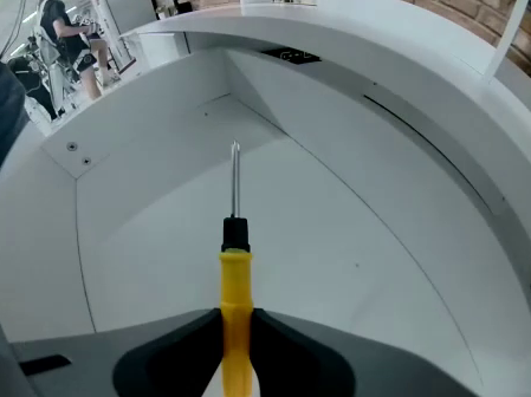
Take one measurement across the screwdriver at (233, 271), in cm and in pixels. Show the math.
Physical size ~ 1.8 cm
Endpoints: (222, 272), (251, 271)
Size in the image = sqrt((251 - 222)**2 + (272 - 271)**2) = 29 px
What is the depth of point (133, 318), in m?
0.130
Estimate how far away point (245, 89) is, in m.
0.214
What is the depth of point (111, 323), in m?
0.129
